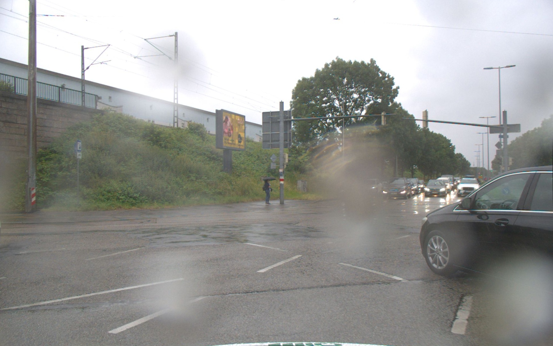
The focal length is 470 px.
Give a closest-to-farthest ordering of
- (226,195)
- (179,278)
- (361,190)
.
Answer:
(179,278)
(226,195)
(361,190)

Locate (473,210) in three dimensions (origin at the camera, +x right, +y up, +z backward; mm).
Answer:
(2626, -530, -6350)

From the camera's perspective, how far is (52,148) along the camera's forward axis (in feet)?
95.8

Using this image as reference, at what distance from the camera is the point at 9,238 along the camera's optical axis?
24.5ft

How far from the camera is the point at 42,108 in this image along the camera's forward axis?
2905 cm

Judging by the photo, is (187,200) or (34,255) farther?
(187,200)

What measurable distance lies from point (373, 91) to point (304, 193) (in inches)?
556

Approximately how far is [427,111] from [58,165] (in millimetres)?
24770

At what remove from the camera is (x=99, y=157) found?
2783 cm

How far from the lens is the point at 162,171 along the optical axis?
1160 inches

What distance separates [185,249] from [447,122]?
2837 centimetres

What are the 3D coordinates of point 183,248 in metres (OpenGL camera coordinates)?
(-2.02, -1.54, -9.61)

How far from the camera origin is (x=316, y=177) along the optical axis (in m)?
55.5

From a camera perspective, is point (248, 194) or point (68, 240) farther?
point (248, 194)

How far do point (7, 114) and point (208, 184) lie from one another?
1246 cm

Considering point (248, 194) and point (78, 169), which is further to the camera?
point (248, 194)

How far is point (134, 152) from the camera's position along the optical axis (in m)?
29.8

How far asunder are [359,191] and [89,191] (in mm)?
19710

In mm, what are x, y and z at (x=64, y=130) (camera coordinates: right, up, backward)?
(-14265, 2474, -30577)

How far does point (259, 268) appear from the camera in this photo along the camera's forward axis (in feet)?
24.4

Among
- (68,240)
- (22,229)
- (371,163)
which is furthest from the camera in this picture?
(371,163)

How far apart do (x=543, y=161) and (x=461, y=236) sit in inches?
2726

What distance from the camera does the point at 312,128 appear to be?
163ft
